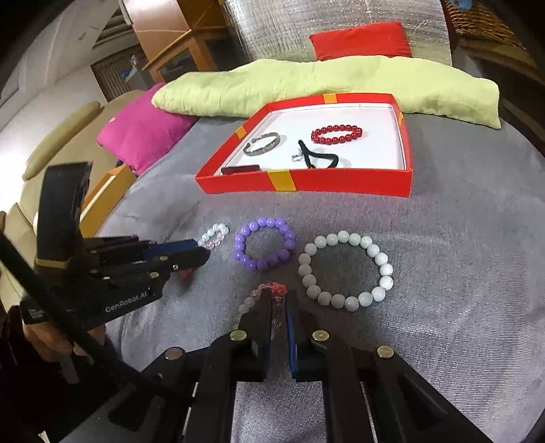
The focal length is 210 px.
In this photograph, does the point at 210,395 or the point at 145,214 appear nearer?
the point at 210,395

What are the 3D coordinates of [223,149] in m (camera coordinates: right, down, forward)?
(-0.085, -0.146, 0.308)

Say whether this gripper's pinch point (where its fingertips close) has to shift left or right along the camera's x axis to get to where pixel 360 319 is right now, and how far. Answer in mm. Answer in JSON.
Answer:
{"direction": "right", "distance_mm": 53}

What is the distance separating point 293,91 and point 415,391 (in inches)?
18.44

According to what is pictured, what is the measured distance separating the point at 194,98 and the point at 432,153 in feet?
1.709

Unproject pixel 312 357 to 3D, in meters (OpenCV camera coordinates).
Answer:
(0.013, 0.043, 0.068)

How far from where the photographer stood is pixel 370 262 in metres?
0.140

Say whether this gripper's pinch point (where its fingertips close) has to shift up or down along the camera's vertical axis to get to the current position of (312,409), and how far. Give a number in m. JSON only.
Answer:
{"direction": "down", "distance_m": 0.067}

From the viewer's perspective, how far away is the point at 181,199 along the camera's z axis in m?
0.296

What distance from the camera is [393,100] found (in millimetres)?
256

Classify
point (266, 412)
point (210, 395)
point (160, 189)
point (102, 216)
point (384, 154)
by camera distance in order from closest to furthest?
point (210, 395), point (266, 412), point (384, 154), point (160, 189), point (102, 216)

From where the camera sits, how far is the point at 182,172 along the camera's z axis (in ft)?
1.177

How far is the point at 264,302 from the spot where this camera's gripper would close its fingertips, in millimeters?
26

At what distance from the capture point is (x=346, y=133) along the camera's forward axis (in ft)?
0.833

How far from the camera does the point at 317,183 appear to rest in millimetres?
196

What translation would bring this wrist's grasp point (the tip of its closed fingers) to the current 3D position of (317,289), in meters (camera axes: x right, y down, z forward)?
(0.027, -0.003, 0.007)

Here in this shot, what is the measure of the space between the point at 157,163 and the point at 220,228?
0.386 m

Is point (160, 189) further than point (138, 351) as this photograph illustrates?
Yes

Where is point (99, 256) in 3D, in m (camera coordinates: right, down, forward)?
(-0.154, 0.014, 0.135)

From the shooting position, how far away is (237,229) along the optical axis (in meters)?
0.208

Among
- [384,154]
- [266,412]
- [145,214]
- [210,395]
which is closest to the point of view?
[210,395]

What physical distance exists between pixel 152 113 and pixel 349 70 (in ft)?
1.858

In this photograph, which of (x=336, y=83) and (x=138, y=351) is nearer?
(x=138, y=351)

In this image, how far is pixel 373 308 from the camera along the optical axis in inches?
4.74

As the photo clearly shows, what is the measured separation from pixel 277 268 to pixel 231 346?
0.322ft

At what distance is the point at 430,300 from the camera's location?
0.107m

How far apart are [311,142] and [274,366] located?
26.5 cm
